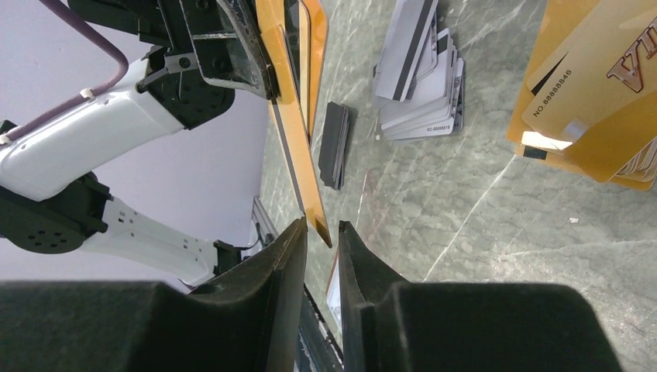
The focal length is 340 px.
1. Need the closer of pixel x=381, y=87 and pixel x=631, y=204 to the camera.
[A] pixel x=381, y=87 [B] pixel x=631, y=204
B
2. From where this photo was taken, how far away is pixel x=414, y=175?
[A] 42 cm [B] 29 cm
B
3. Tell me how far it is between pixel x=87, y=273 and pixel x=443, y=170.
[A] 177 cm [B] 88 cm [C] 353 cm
B
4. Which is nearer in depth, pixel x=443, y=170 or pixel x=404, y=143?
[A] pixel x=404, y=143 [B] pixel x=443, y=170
B
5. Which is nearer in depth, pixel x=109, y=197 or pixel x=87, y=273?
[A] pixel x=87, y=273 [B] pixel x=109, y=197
B
